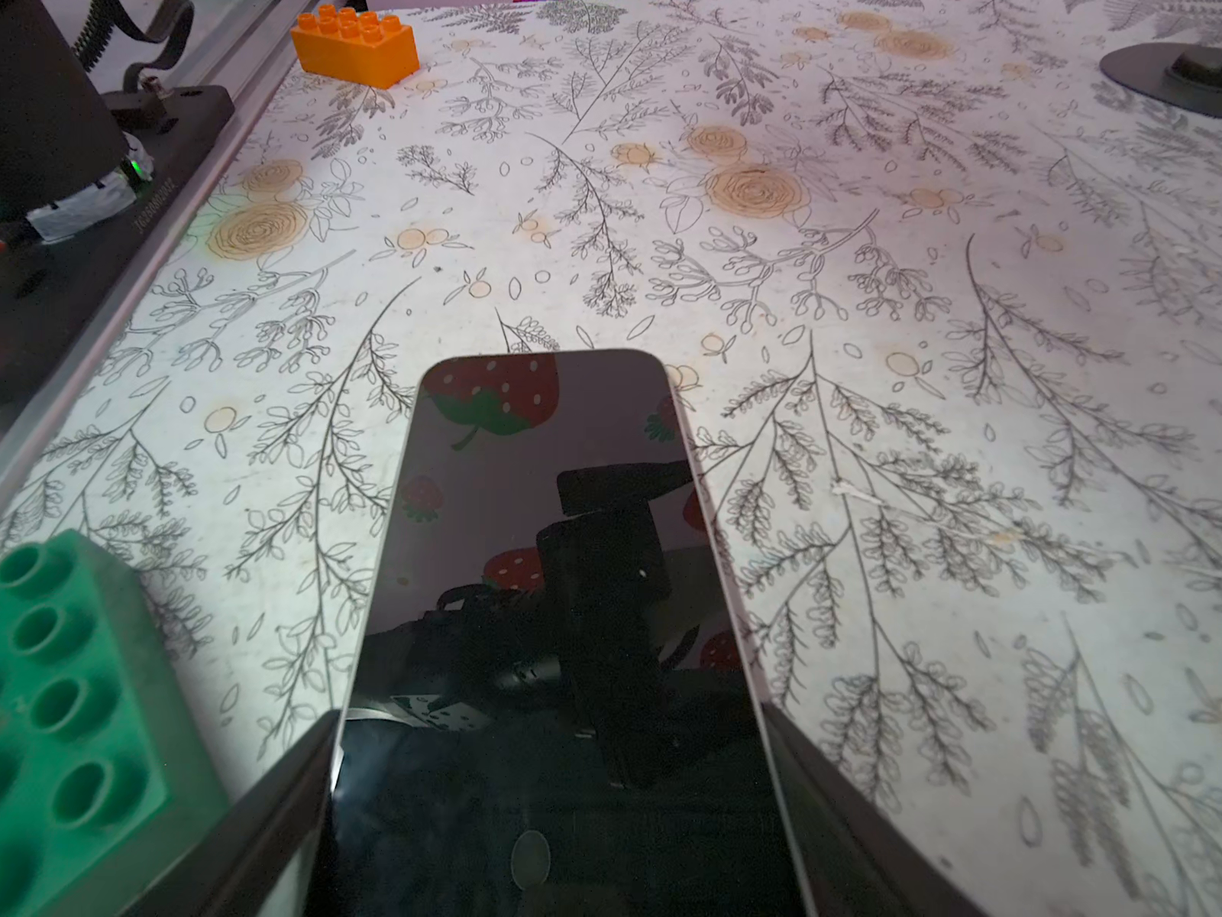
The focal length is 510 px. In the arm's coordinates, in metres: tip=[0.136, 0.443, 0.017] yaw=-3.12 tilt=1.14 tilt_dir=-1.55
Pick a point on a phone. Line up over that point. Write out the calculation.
Phone: pixel (555, 775)
Where the gripper would land: (543, 739)
Offset right in the image ≈ 0.002 m
Offset up in the image ≈ -0.005 m
Image right, in the arm's axes = (cos(yaw), sin(yaw)) = (cos(-3.12), sin(-3.12)) = (-1.000, -0.022)
Image up, in the arm's axes = (-sin(yaw), cos(yaw)) = (0.022, -1.000)
Move = offset right * image right + offset up * image up = 0.002 * (-1.000, -0.022) + (-0.005) * (0.022, -1.000) = (-0.002, 0.005) m
Goal = tip + move = (0.136, 0.443) + (-0.002, 0.005) = (0.134, 0.448) m
Length of the move = sqrt((-0.002)^2 + 0.005^2) = 0.005 m
Lined up before moving (within 0.02 m)? 0.005 < 0.02, so yes
